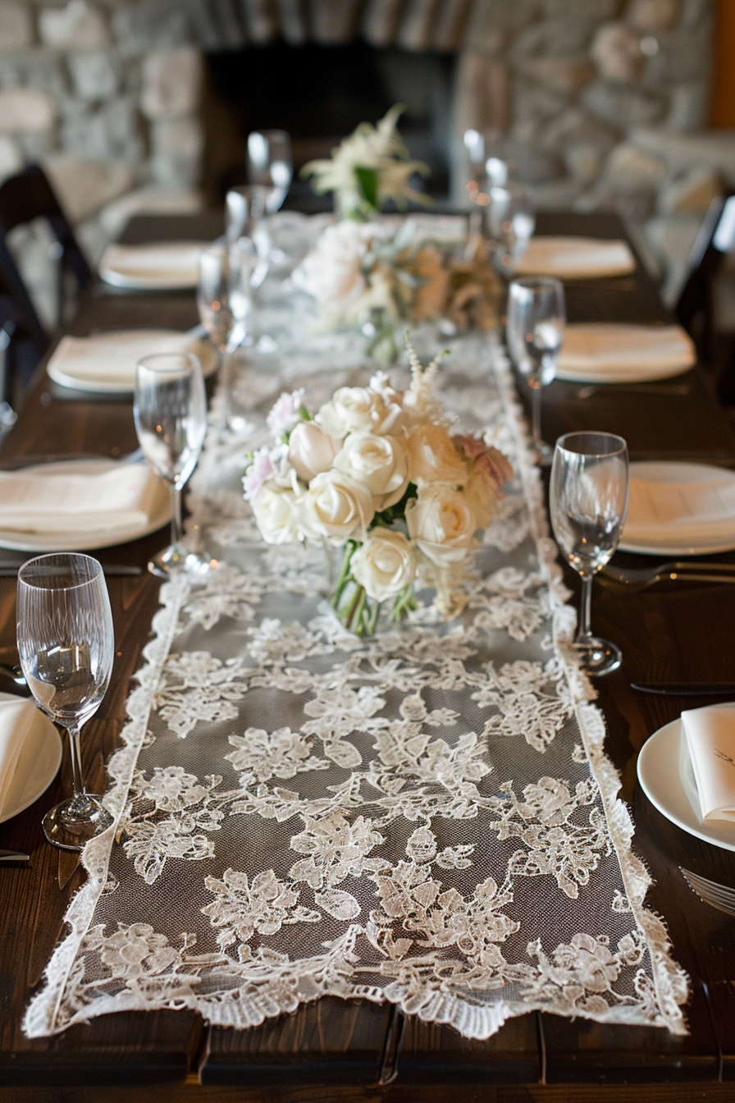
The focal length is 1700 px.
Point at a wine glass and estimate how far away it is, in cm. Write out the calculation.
Position in the image: (66, 669)
Edge pixels: (60, 551), (79, 849)
Size in pixels = √((79 − 60)² + (849 − 551)²) = 299 px
Real size ≈ 22.4 cm
Depth = focal length × real size / size in pixels = 1700 × 22.4 / 299 = 127.4 cm
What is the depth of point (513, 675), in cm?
150.3
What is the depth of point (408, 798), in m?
1.34
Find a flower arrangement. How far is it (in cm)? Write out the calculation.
Position in the image: (378, 491)
Edge pixels: (275, 407), (464, 561)
Size in pixels = √((464 − 275)² + (561 − 407)²) = 244 px
Real size ≈ 20.8 cm
Depth = focal length × real size / size in pixels = 1700 × 20.8 / 244 = 144.9 cm
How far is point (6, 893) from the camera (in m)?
1.25
